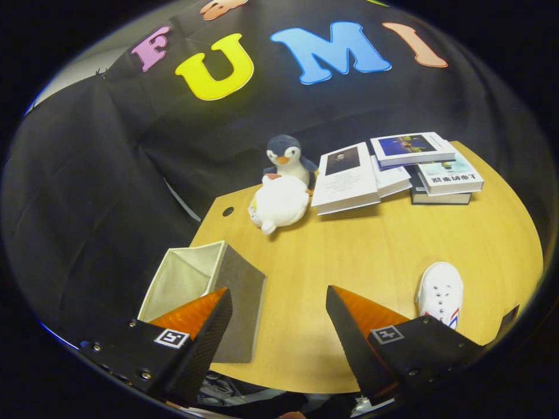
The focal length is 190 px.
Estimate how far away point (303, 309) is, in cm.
34.0
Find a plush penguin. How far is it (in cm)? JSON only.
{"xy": [294, 166], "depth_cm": 54.4}
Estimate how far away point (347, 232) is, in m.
0.433
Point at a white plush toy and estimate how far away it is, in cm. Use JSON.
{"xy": [279, 205], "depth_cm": 48.4}
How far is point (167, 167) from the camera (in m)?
0.903
